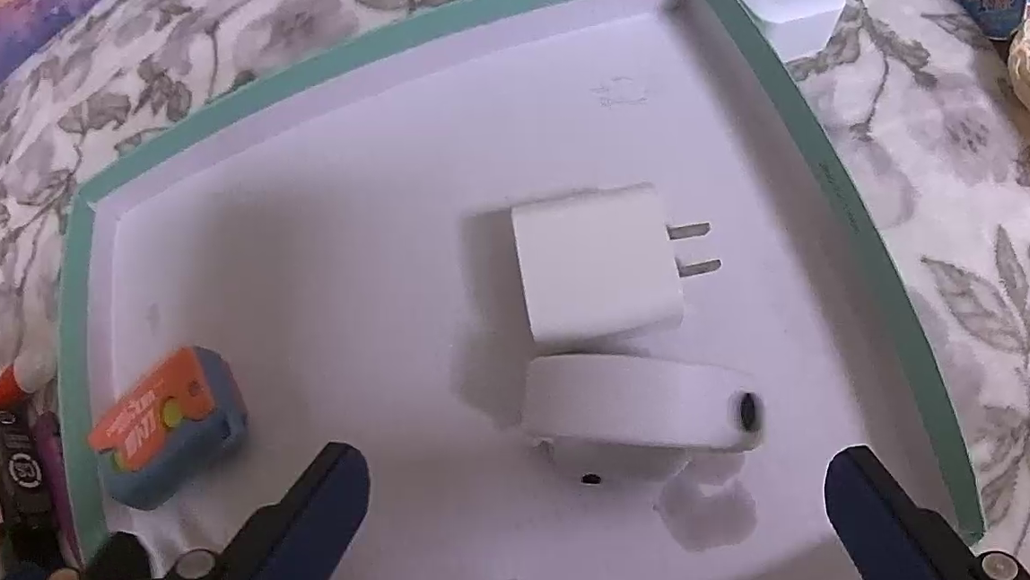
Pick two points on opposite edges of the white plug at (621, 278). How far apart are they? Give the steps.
Real span ≈ 4.0 cm
Opposite edges: (604, 191), (632, 330)
Span in pixels = √((632 - 604)² + (330 - 191)²) = 142 px
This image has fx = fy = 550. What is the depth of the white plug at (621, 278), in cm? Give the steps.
Depth = focal length × real span / span in pixels = 550 × 4.0 / 142 = 15.5 cm
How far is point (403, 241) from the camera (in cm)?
18.2
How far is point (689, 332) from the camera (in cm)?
17.0
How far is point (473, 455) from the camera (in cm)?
15.9
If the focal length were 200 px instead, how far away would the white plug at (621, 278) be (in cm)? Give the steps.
Depth = focal length × real span / span in pixels = 200 × 4.0 / 142 = 5.6 cm
